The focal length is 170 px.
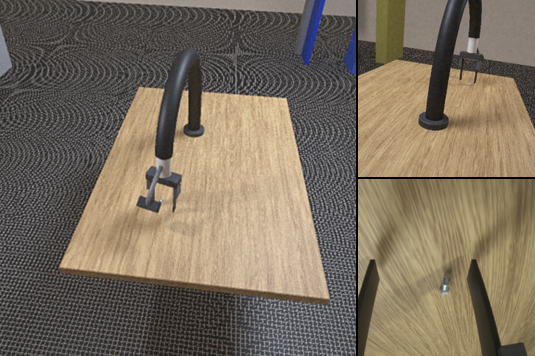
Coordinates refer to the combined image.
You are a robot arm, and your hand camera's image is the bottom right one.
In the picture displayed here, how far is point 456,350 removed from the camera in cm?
30.9

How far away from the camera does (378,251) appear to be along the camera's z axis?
128 mm

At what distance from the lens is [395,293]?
166mm

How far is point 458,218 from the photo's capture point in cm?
11.8

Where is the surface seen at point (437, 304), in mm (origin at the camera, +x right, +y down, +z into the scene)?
(-10, 41, 187)

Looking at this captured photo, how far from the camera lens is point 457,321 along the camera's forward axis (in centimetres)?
22.1

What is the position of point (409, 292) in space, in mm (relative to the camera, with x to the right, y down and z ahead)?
(-37, 25, 168)

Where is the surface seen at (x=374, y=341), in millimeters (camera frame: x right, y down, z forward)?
(-116, 126, 252)

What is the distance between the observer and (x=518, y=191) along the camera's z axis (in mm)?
107

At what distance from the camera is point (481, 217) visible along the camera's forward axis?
11.9cm

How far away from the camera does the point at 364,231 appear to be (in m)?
0.114

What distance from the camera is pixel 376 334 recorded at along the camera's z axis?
0.233 meters
